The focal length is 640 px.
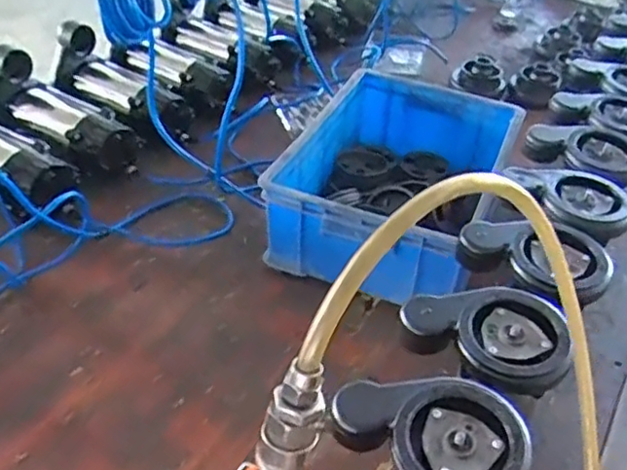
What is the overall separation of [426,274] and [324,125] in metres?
0.346

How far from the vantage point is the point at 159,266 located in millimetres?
896

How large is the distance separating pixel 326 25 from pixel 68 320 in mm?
978

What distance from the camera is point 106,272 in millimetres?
899

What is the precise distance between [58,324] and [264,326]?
254mm

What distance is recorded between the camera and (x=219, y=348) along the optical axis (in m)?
0.794

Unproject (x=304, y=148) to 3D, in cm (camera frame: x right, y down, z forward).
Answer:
(-1.2, -13.0, 98.5)

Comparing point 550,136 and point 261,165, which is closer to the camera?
point 550,136

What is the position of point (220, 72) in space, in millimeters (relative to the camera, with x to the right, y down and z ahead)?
(-174, -309, 1268)

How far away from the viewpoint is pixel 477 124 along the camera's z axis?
109.4 cm

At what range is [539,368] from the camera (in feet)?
1.835

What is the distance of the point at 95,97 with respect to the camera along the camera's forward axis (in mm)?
1196

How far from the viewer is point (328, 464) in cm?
69.8

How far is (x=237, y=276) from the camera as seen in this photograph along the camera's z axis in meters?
0.888

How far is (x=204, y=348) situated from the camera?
0.793 metres

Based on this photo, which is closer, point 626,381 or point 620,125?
point 626,381

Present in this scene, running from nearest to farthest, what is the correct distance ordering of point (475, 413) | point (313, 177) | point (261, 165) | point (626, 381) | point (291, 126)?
point (475, 413), point (626, 381), point (313, 177), point (261, 165), point (291, 126)

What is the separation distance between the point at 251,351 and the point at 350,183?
350 millimetres

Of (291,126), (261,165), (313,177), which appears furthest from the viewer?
(291,126)

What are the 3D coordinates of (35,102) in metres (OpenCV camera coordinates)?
(-0.459, -0.218, 1.134)

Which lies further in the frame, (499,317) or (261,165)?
(261,165)

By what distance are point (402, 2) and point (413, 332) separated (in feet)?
4.218

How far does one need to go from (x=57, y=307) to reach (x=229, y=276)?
219 mm
